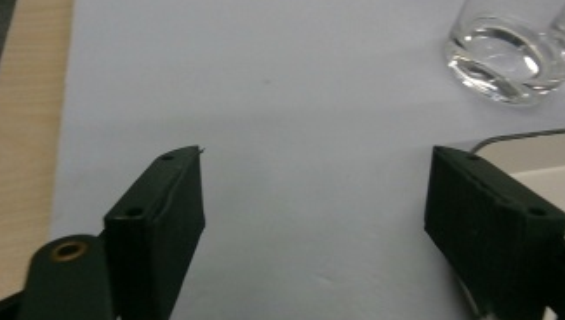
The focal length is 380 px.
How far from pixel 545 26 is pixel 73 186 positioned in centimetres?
21.4

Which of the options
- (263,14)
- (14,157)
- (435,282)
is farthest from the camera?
(263,14)

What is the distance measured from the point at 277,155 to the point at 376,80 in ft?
0.24

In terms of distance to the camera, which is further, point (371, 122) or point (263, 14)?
point (263, 14)

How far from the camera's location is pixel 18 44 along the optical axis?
0.668 feet

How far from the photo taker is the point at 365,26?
0.22 m

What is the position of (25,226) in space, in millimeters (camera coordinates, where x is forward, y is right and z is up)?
(153, -104, -27)

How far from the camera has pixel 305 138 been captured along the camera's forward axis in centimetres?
17.3

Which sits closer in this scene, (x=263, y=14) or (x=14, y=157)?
(x=14, y=157)

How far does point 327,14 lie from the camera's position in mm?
223

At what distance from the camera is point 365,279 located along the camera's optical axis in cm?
14.1

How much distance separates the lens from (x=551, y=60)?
0.571 feet

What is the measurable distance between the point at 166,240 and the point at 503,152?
144mm

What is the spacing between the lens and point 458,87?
7.98 inches

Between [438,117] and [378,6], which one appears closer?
[438,117]

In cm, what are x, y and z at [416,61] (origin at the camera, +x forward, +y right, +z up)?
(20.9, 7.5, 5.5)

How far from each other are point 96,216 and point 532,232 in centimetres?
13.6

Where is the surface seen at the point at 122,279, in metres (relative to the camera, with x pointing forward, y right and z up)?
(0.070, -0.029, -0.022)

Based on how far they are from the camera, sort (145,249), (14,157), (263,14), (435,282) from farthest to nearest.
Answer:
(263,14)
(14,157)
(435,282)
(145,249)

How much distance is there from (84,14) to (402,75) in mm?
174

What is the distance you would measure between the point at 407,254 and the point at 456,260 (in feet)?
0.20

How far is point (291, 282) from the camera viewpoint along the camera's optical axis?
13.7cm

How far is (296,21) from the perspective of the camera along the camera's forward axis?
216 mm
